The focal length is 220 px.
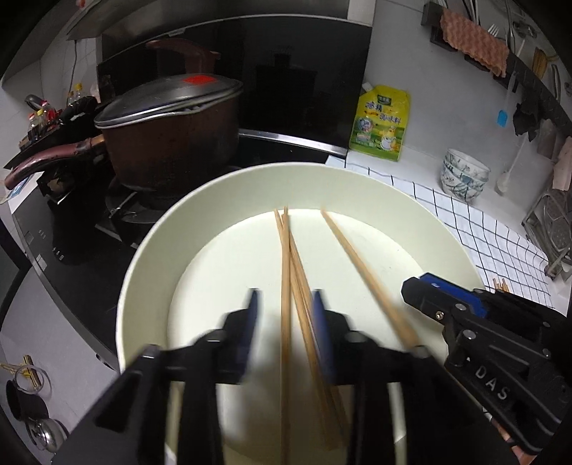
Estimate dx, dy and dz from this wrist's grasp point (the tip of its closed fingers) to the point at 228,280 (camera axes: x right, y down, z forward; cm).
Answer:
(-5.0, 0.1, 5.6)

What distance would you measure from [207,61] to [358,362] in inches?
13.47

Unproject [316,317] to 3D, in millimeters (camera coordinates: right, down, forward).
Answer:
(14, 36, 97)

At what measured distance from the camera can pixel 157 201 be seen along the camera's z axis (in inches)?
8.59

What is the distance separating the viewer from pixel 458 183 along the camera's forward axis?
0.336 meters

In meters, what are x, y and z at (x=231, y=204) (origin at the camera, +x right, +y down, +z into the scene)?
(-0.054, -0.035, 0.213)

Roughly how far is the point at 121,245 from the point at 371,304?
303mm

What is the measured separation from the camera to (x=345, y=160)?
422mm

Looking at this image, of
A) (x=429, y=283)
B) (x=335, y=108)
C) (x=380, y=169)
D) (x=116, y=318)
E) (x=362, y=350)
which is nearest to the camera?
(x=362, y=350)

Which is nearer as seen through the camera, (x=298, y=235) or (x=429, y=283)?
(x=429, y=283)

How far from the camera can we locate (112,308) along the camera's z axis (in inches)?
6.77

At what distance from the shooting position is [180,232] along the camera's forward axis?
0.561 ft

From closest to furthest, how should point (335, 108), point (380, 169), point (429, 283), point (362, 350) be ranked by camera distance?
point (362, 350) < point (429, 283) < point (335, 108) < point (380, 169)

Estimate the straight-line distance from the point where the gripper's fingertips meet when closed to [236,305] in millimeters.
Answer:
61

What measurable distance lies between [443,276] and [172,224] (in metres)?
0.263

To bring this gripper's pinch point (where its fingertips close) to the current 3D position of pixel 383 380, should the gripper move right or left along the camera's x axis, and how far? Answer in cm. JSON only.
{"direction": "right", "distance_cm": 3.0}

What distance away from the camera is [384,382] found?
51 millimetres

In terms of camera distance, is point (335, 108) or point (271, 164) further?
point (335, 108)

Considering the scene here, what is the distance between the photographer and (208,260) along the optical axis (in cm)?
19.7

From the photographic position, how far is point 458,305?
0.286 ft

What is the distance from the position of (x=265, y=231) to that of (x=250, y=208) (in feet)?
0.097

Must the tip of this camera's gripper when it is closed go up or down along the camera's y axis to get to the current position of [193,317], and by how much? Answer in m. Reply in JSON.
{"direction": "down", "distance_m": 0.029}

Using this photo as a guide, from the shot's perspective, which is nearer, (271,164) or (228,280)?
(228,280)

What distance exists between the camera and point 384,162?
440mm

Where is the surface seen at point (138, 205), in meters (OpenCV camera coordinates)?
(-0.172, -0.040, 0.212)

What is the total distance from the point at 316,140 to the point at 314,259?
333 mm

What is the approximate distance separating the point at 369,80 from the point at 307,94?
0.157 meters
